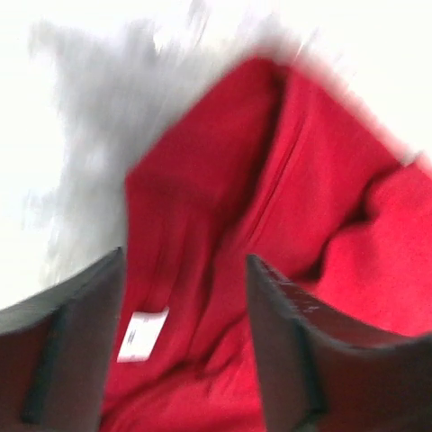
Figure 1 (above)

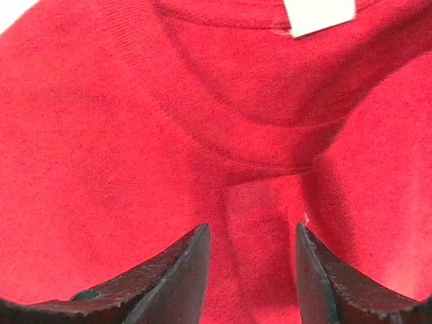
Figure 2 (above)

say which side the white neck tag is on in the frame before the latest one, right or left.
left
